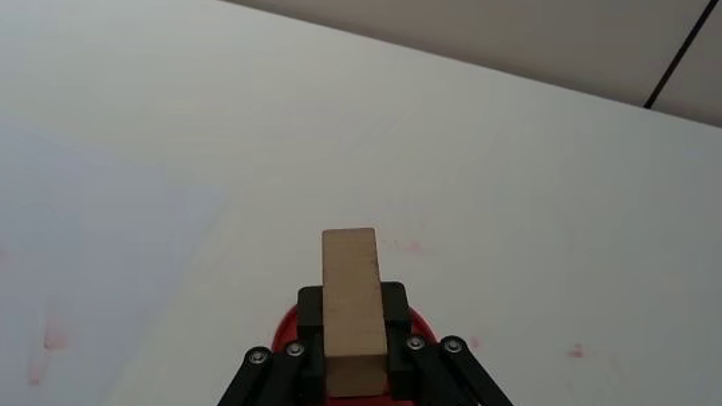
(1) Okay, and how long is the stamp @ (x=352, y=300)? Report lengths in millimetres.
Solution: 51
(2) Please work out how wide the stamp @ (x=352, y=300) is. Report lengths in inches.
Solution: 0.7
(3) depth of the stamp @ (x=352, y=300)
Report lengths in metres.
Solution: 0.161
